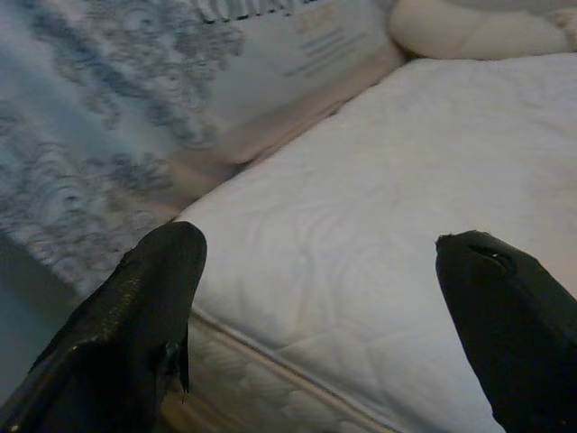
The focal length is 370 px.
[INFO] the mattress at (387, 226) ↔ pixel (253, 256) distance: 18.4cm
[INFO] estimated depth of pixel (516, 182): 52.5cm
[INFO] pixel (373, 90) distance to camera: 96.8cm
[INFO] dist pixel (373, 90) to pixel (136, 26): 61.9cm
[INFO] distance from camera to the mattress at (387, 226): 49.1cm
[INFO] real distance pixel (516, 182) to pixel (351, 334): 34.0cm
